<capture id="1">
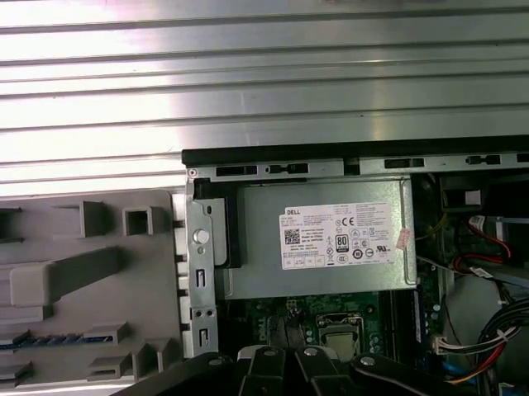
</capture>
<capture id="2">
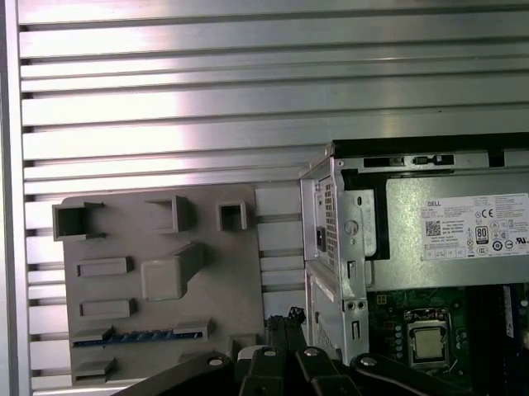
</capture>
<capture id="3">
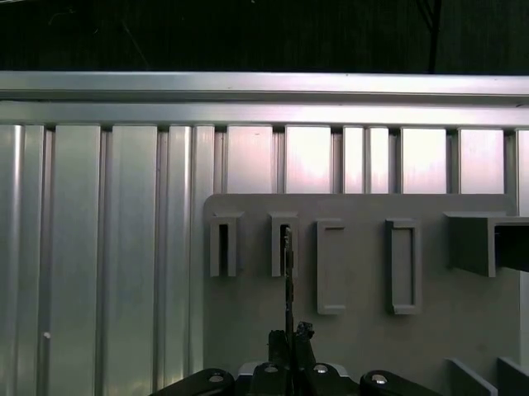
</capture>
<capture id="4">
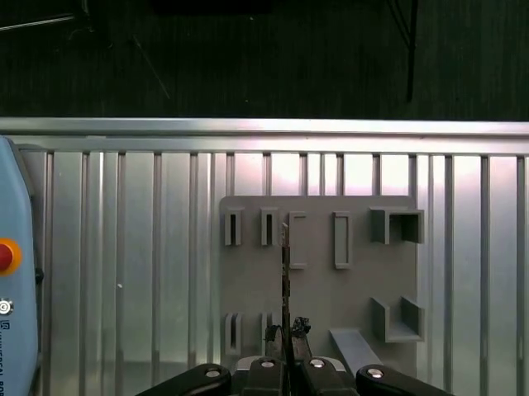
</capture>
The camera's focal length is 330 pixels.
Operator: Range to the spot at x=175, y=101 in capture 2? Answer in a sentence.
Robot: The estimated depth of the spot at x=175, y=101 in capture 2 from the camera is 38.0 centimeters.
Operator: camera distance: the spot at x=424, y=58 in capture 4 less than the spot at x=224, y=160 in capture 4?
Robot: no
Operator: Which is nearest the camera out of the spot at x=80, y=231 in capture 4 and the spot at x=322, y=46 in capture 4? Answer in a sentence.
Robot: Of the spot at x=80, y=231 in capture 4 and the spot at x=322, y=46 in capture 4, the lower depth value goes to the spot at x=80, y=231 in capture 4.
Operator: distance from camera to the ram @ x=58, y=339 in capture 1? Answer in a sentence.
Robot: Measured from the camera, the ram @ x=58, y=339 in capture 1 is 35.6 centimeters away.
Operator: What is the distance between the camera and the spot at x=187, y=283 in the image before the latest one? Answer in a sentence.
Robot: Along the camera's viewing axis, the spot at x=187, y=283 in the image before the latest one is 21.9 centimeters out.
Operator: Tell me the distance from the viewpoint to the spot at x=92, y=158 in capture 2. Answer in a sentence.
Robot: The camera's distance to the spot at x=92, y=158 in capture 2 comes out to 37.8 centimeters.
